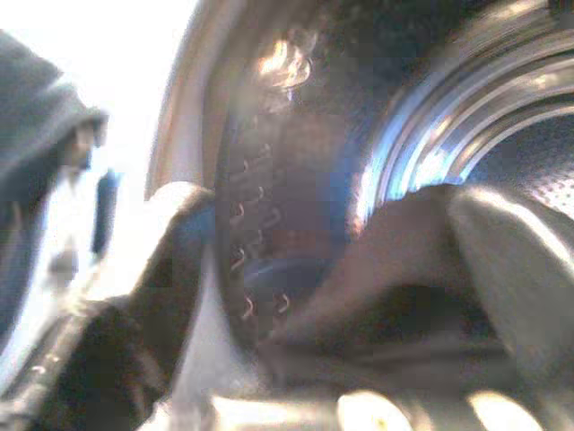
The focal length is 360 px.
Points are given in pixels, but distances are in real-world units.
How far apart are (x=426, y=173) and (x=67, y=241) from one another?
0.527 m

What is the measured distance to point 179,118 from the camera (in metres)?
0.301

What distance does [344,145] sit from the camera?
592 mm

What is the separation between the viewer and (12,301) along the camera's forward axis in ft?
0.894

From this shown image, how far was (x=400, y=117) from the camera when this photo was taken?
59.1 centimetres

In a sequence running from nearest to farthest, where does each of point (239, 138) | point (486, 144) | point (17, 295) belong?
point (17, 295) → point (239, 138) → point (486, 144)

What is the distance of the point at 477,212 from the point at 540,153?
59.0cm

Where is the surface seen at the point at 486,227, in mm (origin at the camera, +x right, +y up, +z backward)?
(44, -4, -81)

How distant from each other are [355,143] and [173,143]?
37.0 centimetres

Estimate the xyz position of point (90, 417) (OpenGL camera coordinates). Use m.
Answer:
(-0.033, -0.034, -0.061)

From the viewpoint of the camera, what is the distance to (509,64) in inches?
20.36

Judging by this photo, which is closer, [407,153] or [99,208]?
[99,208]

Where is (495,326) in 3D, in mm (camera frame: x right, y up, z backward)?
(44, -24, -77)

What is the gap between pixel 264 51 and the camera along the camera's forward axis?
35.9 cm

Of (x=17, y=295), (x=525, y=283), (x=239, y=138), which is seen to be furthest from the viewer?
(x=239, y=138)

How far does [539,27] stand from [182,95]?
0.482 m

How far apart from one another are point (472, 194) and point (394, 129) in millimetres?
548

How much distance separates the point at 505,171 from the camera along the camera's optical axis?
1.894 feet

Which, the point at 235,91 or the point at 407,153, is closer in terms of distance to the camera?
the point at 235,91

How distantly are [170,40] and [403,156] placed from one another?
421 mm

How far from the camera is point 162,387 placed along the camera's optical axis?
2.59 inches

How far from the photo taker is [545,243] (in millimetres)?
67

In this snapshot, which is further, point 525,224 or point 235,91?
point 235,91
